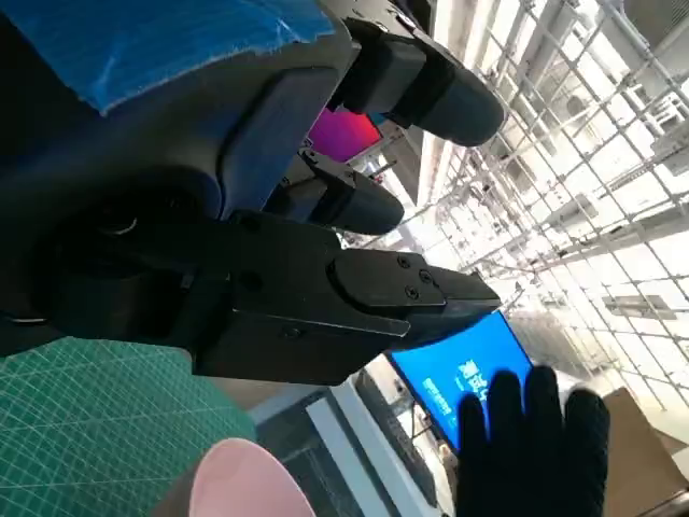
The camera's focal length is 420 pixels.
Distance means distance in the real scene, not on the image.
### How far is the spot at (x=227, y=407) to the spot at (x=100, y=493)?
25.0 cm

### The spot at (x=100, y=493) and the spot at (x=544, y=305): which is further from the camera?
the spot at (x=544, y=305)

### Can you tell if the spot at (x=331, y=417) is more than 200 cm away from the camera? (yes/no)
no

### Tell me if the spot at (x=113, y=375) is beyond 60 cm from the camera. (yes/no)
no

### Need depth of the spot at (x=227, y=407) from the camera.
55.4 cm

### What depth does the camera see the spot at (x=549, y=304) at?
490.8 cm

